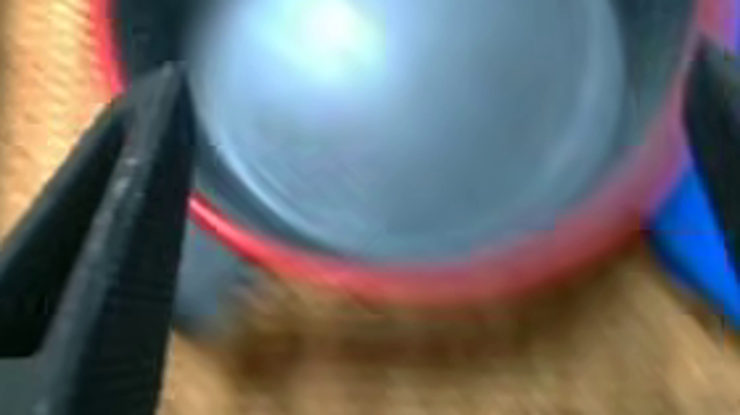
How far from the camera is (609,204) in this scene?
0.623 ft

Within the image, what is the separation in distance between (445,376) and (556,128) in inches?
3.16

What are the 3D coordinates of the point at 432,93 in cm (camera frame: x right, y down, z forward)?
(1.8, -3.4, 25.2)

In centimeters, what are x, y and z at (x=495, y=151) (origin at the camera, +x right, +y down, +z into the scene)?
(3.6, -1.6, 24.7)

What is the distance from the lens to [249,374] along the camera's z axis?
10.05 inches

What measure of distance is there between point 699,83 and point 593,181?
0.117 metres

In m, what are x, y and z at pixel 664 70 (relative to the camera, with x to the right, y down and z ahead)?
(0.074, -0.035, 0.211)

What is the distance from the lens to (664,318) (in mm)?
269

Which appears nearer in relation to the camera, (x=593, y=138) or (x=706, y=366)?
(x=593, y=138)

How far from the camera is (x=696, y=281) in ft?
0.812

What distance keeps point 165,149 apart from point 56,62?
0.554 feet

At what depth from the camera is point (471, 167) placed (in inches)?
9.75

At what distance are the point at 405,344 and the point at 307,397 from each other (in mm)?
32

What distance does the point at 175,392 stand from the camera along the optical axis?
25.4 centimetres

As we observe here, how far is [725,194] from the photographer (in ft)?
0.372

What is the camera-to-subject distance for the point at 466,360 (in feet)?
0.858

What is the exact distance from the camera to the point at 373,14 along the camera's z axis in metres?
0.255
